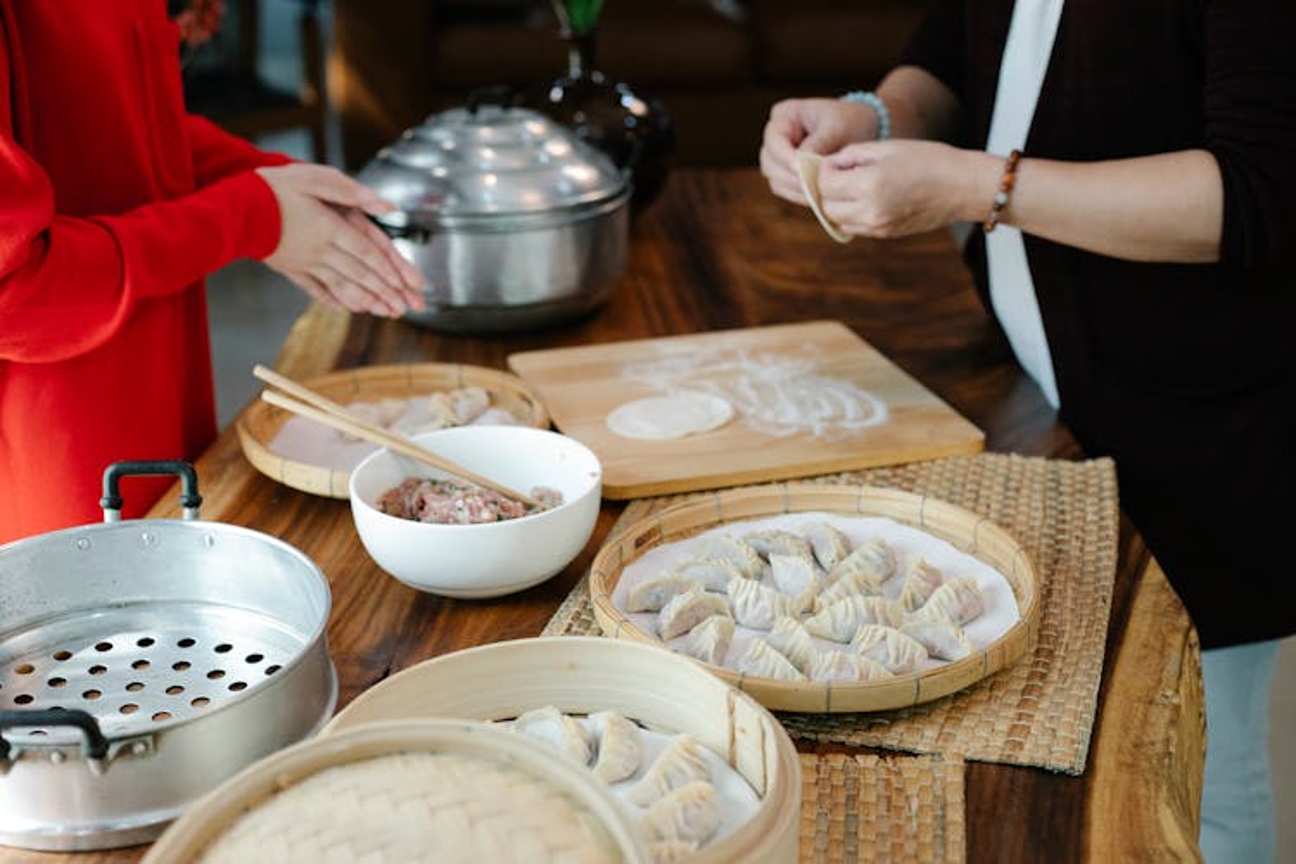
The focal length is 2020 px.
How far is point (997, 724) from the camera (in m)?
1.263
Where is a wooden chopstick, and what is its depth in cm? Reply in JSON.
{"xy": [367, 431], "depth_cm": 144.7}
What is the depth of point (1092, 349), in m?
1.765
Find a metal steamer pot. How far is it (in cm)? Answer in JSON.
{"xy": [503, 216], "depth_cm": 182.1}
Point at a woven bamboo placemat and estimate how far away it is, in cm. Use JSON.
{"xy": [1068, 614], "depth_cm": 138.7}
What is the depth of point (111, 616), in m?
1.326
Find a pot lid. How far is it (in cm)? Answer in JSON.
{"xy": [491, 168], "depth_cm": 183.2}
